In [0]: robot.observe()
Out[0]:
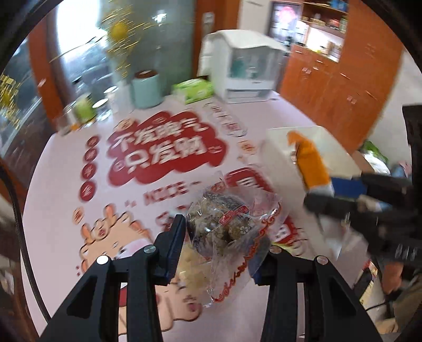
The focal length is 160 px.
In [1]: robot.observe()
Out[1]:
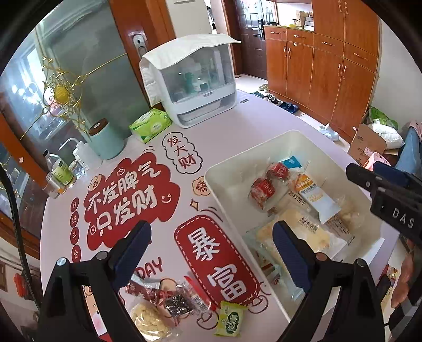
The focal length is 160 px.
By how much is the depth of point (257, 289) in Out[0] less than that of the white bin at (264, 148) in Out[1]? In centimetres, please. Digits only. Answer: 9.5
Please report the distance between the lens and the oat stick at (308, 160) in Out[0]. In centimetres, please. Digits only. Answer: 13.4
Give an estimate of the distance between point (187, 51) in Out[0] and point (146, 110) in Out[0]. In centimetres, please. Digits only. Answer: 29.9
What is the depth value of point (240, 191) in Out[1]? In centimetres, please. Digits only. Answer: 34.2
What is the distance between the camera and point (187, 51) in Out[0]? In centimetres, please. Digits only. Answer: 49.9
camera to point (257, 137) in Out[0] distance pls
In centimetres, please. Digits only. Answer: 44.9
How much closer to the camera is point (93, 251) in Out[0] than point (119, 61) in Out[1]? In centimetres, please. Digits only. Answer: 16.9
